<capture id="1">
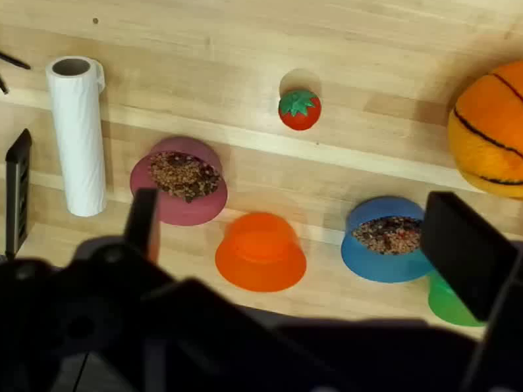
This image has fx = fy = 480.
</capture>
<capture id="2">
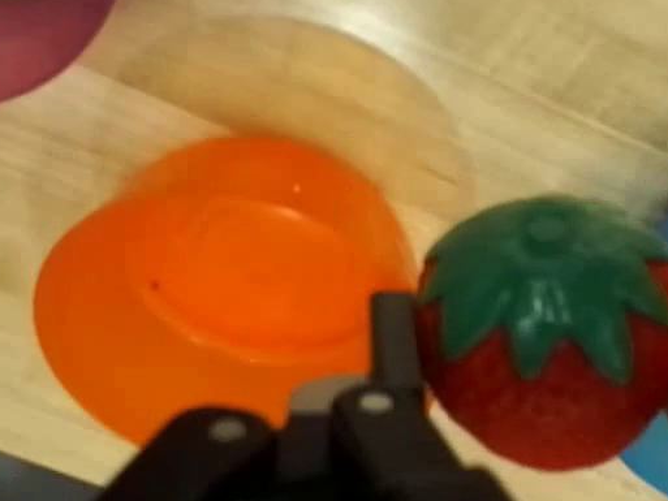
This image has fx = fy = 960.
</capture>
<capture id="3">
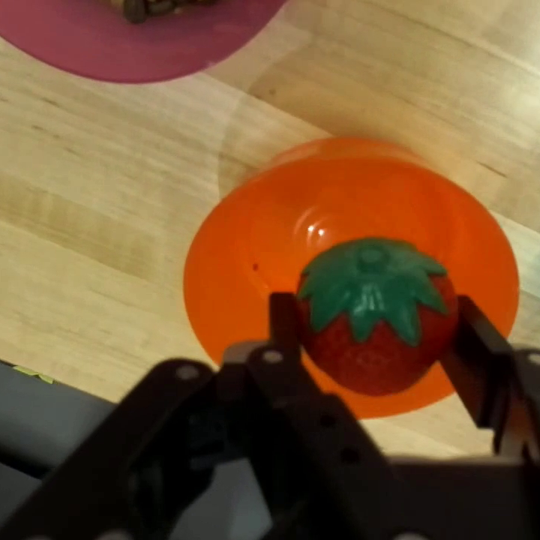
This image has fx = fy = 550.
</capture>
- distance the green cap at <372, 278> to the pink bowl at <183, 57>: 3.7 inches
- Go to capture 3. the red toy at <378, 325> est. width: 1.5 inches
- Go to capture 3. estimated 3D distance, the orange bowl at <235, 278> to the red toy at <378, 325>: 4.5 inches
